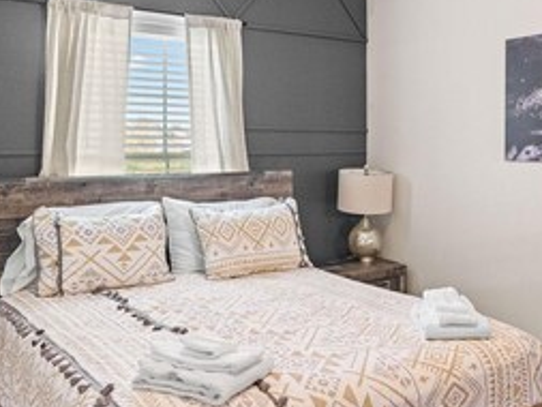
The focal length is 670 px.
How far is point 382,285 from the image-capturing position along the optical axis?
4.43 metres

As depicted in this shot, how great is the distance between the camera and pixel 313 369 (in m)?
2.21

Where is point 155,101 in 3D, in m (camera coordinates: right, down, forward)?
(-0.66, -0.62, 4.17)

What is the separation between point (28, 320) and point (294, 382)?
4.85 feet

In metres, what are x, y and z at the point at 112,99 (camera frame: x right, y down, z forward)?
(-0.86, -0.60, 3.98)

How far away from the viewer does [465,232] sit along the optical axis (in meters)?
4.06

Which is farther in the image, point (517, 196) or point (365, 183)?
point (365, 183)

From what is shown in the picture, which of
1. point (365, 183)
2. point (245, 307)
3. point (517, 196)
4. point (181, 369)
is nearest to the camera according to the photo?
point (181, 369)

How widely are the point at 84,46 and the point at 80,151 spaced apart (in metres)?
0.57

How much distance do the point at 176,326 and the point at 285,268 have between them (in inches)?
46.0

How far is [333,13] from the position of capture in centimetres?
470

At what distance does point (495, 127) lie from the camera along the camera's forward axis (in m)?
3.79

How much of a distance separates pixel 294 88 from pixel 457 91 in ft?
3.70

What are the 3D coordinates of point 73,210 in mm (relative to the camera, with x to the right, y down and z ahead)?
(-978, 26, 3721)

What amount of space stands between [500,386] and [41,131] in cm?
273

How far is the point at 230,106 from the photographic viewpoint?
4325 mm

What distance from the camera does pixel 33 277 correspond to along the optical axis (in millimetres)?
3579

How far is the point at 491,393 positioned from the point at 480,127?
2042 mm

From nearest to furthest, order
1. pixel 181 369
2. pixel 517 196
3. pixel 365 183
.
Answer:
pixel 181 369, pixel 517 196, pixel 365 183

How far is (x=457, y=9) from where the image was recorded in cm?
401

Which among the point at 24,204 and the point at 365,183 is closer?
the point at 24,204

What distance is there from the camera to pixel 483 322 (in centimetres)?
248

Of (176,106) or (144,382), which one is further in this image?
(176,106)
